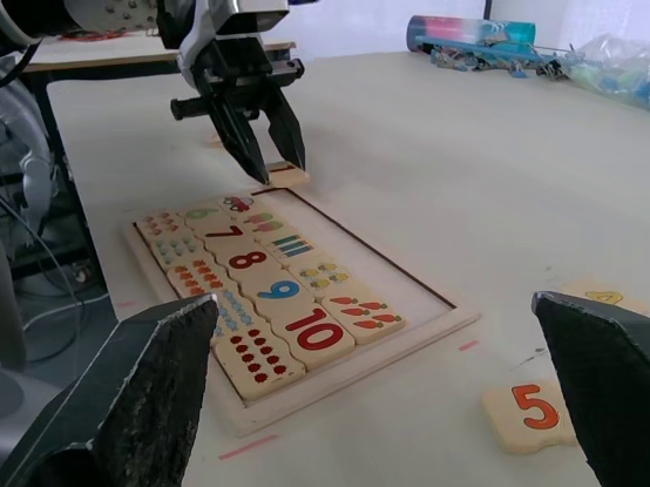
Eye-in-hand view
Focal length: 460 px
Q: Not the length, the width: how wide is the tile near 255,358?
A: Just about 2.8 centimeters.
